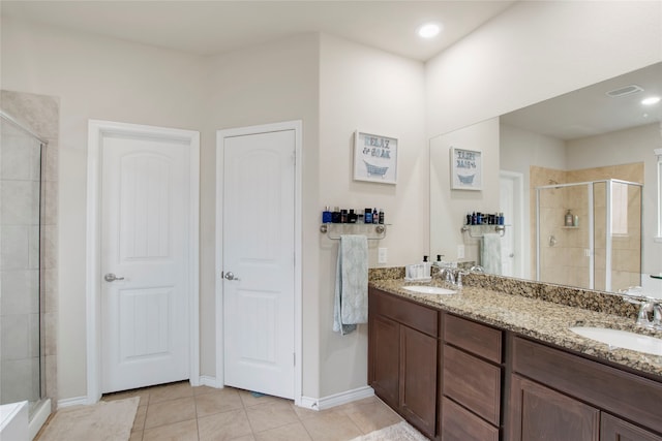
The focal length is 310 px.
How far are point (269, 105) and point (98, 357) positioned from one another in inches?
90.9

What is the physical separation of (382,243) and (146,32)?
7.83 feet

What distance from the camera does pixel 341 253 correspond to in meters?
2.24

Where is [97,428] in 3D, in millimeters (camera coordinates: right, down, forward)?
(-1515, 1351, 2018)

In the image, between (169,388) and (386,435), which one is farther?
(169,388)

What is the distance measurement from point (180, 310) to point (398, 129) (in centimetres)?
238

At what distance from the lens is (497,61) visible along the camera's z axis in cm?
212

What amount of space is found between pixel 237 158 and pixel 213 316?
1311 mm

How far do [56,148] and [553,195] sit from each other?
3329 millimetres

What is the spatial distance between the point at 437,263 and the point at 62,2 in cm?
318

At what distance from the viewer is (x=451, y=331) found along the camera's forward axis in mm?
1672

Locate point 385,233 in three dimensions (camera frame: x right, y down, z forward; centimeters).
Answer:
(44, 11, 249)

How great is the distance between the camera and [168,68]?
2520 millimetres

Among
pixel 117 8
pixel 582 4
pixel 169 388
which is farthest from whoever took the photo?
pixel 169 388

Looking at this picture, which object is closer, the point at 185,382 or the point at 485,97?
the point at 485,97

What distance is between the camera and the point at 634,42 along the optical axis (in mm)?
1479

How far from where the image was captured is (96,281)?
2318 millimetres

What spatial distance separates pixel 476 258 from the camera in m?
2.27

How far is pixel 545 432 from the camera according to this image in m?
1.24

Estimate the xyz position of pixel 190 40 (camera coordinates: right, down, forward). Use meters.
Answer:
(-1.08, -1.39, 2.40)

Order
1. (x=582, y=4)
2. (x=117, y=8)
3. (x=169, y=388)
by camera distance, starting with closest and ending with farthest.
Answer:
1. (x=582, y=4)
2. (x=117, y=8)
3. (x=169, y=388)

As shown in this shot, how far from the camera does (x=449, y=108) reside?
2.48m

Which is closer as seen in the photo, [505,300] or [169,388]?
[505,300]
